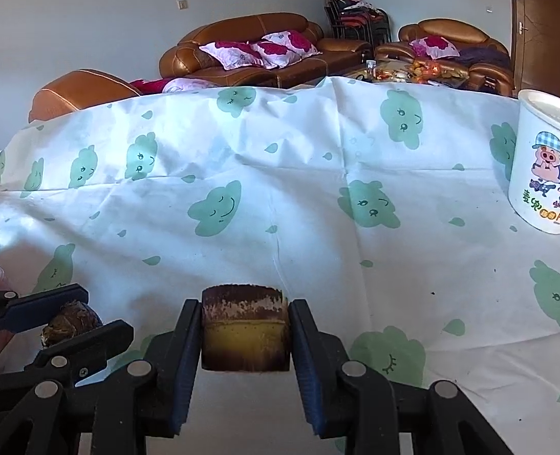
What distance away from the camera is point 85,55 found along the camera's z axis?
1.812 metres

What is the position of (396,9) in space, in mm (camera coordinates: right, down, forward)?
(1621, -2813, 3194)

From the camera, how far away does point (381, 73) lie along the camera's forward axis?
5.663 feet

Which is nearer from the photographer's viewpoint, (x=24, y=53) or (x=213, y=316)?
(x=213, y=316)

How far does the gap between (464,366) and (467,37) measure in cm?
383.2

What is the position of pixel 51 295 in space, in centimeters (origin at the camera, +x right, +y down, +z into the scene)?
(-12.2, 3.8, 13.4)

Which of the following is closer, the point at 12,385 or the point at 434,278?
the point at 12,385

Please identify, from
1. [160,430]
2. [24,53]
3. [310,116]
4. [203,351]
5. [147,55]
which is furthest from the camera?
[147,55]

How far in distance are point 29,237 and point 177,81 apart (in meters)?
1.307

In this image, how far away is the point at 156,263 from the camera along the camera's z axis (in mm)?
210

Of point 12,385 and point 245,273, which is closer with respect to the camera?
point 12,385

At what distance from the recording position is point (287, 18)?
2889mm

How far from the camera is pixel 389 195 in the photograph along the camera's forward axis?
247mm

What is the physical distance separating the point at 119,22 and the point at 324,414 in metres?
2.806

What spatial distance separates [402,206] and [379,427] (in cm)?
20.4

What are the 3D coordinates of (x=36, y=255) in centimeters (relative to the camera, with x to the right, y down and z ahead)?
(-21.9, 2.6, 22.2)

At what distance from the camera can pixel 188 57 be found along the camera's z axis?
2.171m

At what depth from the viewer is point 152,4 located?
203.2 centimetres

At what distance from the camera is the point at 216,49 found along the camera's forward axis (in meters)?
2.169

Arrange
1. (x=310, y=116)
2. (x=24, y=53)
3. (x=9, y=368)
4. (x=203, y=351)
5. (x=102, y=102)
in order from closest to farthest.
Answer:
(x=203, y=351)
(x=9, y=368)
(x=310, y=116)
(x=102, y=102)
(x=24, y=53)

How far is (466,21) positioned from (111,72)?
3916mm

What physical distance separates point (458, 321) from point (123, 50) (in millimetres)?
2761

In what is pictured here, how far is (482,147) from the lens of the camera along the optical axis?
26.2cm
